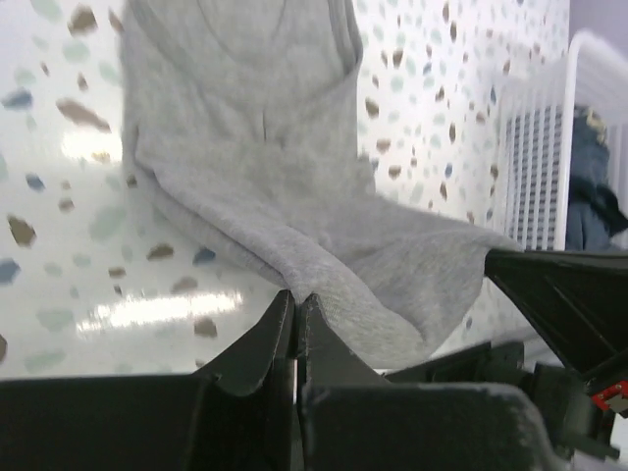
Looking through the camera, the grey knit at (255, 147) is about 310 mm away.
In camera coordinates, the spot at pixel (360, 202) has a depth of 350 mm.
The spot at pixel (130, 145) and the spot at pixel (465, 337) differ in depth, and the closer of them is the spot at pixel (130, 145).
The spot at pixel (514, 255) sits 222 mm from the camera.
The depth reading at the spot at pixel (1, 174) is 225 mm.
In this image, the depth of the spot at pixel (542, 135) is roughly 433 mm.
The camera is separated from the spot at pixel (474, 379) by 478 mm.
